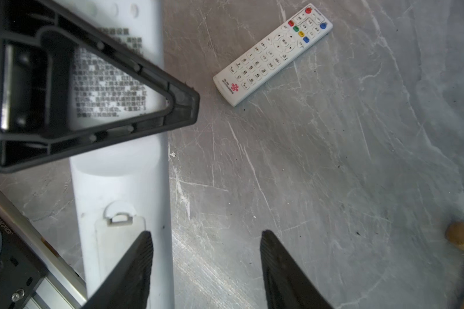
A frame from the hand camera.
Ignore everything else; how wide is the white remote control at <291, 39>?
4.7 centimetres
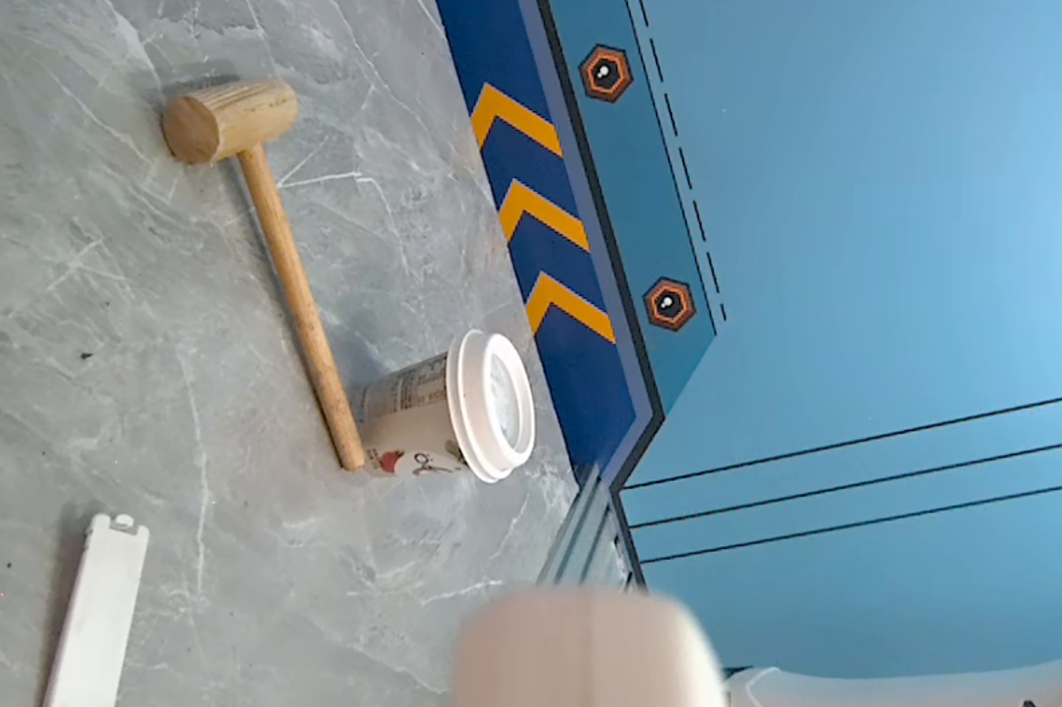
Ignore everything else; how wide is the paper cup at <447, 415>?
8.8 centimetres
